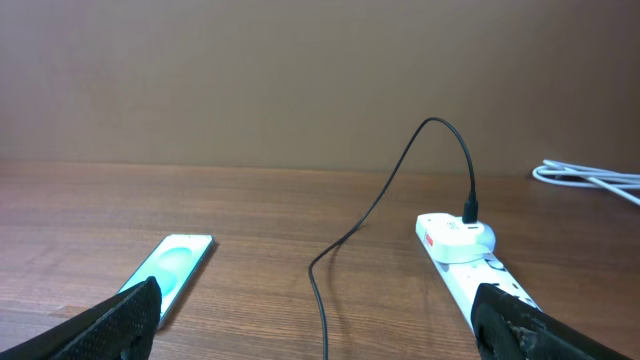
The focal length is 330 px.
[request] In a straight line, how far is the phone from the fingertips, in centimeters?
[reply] 34.4 cm
